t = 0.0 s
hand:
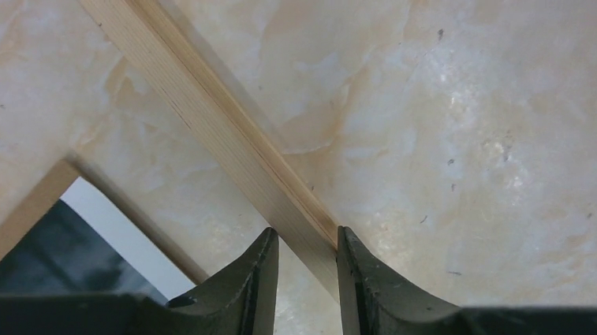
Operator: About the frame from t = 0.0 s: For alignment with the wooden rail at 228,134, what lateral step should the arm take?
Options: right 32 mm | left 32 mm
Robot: left 32 mm
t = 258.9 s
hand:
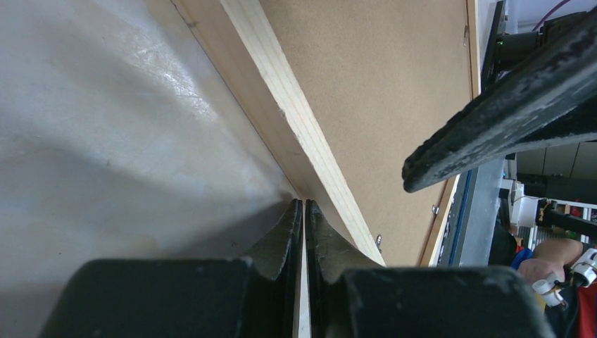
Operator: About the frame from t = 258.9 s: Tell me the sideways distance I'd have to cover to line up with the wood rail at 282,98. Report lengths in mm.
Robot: Left 8 mm
